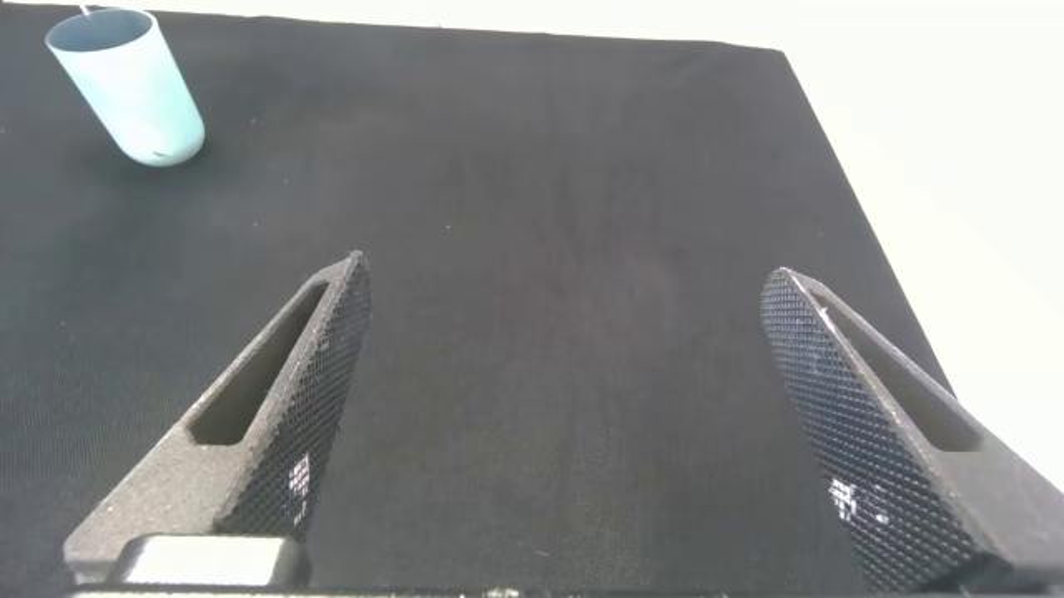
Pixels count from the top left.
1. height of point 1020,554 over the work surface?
about 0.22 m
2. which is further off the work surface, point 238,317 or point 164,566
point 164,566
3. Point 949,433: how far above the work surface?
about 0.21 m
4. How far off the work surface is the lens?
about 0.28 m
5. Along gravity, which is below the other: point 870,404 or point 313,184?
point 313,184
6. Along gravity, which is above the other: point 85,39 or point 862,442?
point 862,442
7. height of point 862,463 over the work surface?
about 0.20 m
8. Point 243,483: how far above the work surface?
about 0.21 m
